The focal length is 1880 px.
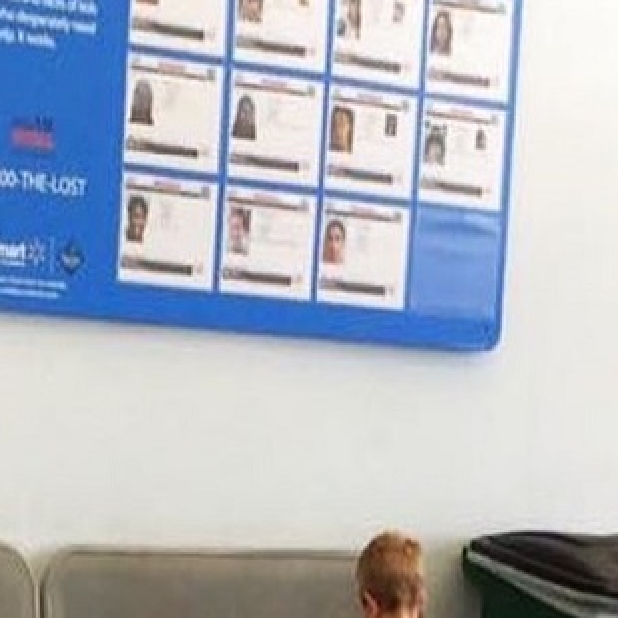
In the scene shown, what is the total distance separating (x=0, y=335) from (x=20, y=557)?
0.46 m

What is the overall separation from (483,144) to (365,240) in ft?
1.24

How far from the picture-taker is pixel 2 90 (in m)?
3.87

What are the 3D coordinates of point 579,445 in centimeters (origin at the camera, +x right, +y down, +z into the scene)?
(66, 33, 456)

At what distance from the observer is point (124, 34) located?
399 cm

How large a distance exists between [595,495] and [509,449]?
0.87 ft

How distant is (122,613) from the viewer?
3.93 metres

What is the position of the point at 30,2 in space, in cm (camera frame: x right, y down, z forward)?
(-57, -63, 390)

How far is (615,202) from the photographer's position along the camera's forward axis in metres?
4.60

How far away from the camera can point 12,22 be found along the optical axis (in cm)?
388

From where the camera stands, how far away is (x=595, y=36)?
4.57 m

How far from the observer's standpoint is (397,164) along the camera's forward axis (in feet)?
14.1

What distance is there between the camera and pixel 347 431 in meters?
4.30

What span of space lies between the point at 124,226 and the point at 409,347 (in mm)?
768

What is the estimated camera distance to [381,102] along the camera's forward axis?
4.28 m

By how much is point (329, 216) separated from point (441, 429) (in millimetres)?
586

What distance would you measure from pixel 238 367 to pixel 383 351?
371 millimetres

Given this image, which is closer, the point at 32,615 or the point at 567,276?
the point at 32,615

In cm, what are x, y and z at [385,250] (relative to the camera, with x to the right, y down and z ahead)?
(17, -13, 430)

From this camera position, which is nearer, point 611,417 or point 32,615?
point 32,615
